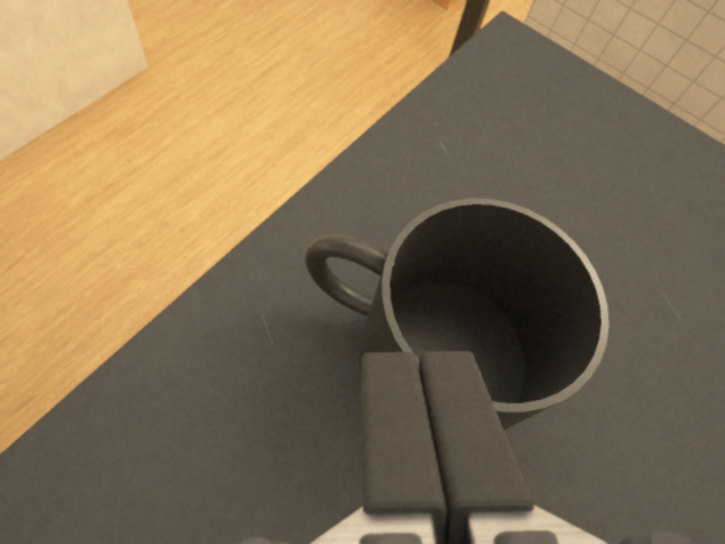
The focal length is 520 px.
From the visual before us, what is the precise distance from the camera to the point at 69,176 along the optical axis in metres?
1.32

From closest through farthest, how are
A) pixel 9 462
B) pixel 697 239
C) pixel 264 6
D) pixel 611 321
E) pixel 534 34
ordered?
pixel 9 462
pixel 611 321
pixel 697 239
pixel 534 34
pixel 264 6

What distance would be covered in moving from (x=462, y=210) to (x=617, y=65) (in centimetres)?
37.9

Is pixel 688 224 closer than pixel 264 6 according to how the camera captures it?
Yes

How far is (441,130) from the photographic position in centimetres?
34.8

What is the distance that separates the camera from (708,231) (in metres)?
0.34

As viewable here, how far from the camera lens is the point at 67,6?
120.6cm

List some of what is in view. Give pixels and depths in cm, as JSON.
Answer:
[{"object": "mug", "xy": [480, 299], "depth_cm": 29.0}]

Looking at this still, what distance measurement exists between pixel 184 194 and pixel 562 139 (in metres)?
1.15

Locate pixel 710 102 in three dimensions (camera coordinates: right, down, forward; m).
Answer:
(0.312, -0.152, 0.468)

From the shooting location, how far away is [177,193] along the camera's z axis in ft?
4.38

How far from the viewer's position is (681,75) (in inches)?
18.46

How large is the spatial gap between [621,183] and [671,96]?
0.691 feet

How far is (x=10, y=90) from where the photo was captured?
1.22 meters

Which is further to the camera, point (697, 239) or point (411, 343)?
point (697, 239)

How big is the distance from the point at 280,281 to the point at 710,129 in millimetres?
439

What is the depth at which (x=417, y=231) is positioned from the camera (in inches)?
8.76

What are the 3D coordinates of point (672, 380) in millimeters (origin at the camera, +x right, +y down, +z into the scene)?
(169, 59, 286)
